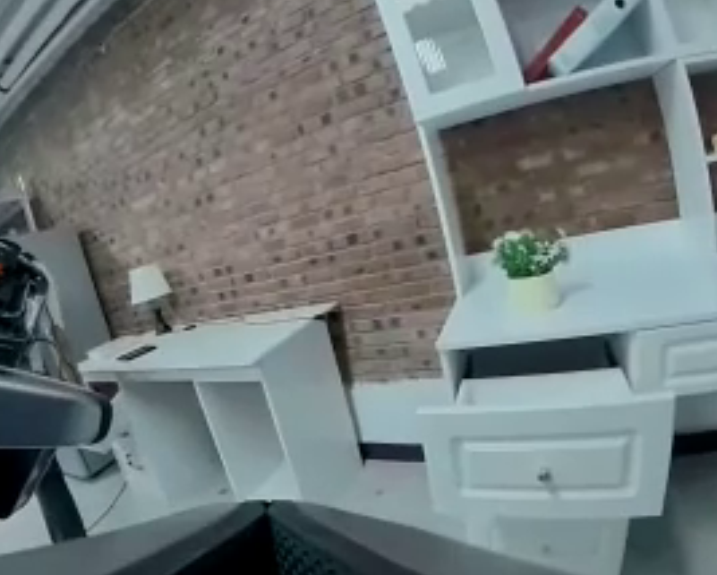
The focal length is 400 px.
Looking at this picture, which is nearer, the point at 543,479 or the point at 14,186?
the point at 543,479

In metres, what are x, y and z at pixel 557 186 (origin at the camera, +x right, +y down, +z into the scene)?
(0.659, -0.329, 1.304)

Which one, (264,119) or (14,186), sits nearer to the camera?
(264,119)

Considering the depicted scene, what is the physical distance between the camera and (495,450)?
24.45 inches

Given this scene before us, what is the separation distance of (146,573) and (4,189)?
373.1cm

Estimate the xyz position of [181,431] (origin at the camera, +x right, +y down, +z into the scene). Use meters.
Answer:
(-0.811, 0.677, 1.690)

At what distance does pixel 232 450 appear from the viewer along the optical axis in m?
1.36

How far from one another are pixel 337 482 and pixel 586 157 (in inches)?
57.28

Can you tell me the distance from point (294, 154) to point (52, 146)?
1819 mm

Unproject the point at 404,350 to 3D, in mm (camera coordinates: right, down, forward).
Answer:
(187, 252, 1636)

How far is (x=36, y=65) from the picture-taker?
5.697 ft

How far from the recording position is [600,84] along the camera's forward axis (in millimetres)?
1087

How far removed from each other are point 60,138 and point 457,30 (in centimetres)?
237.6

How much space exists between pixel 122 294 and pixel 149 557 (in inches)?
98.54

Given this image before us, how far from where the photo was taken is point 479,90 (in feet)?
3.35

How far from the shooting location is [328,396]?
1.53 meters

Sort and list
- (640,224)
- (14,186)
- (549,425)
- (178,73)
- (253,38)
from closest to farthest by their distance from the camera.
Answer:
(549,425), (640,224), (253,38), (178,73), (14,186)

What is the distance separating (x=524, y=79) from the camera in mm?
1041

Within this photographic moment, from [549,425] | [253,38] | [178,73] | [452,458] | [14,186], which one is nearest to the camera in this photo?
[549,425]

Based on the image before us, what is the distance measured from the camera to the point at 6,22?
5.581 feet

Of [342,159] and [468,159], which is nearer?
[468,159]

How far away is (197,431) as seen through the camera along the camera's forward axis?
1.75 meters

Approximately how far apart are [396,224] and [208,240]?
916 mm
